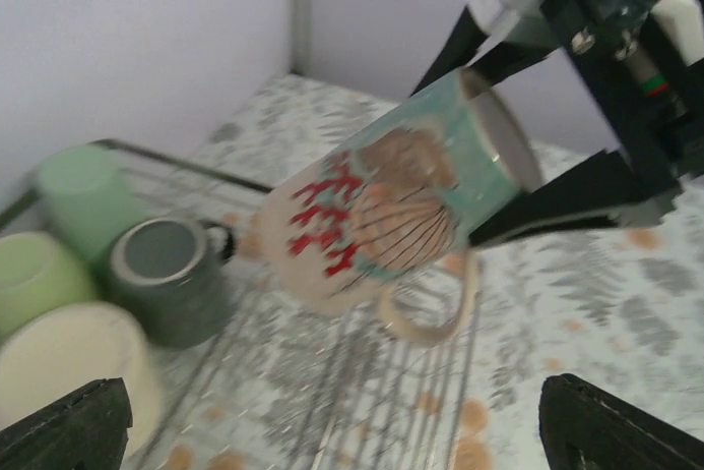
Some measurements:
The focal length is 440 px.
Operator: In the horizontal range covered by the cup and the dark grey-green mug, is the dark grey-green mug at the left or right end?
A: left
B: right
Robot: A
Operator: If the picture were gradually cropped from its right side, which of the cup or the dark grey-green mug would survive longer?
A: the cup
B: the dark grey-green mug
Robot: B
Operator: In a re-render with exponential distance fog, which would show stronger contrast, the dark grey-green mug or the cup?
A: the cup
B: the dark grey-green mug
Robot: A
